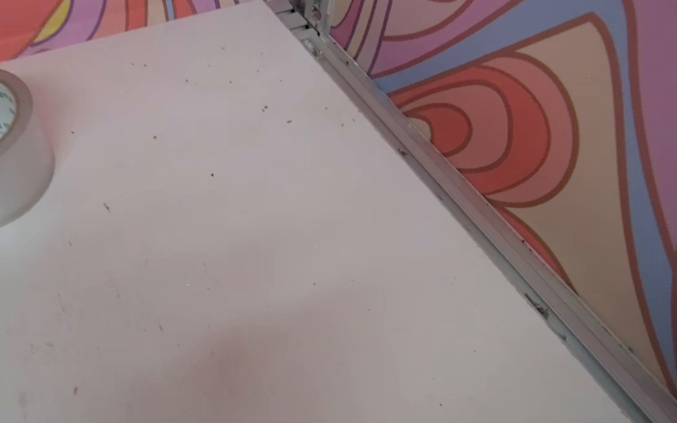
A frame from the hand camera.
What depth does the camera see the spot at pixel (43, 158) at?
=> about 9.9 inches
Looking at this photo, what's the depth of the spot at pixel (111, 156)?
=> about 11.3 inches
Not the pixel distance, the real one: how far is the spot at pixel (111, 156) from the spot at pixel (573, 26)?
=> about 11.6 inches
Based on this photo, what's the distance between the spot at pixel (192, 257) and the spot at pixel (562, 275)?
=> about 9.3 inches
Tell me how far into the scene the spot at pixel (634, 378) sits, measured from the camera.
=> about 11.0 inches
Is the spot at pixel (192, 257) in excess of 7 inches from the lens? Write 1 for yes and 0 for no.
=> 1
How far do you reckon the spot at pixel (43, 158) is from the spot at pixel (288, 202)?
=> about 6.5 inches
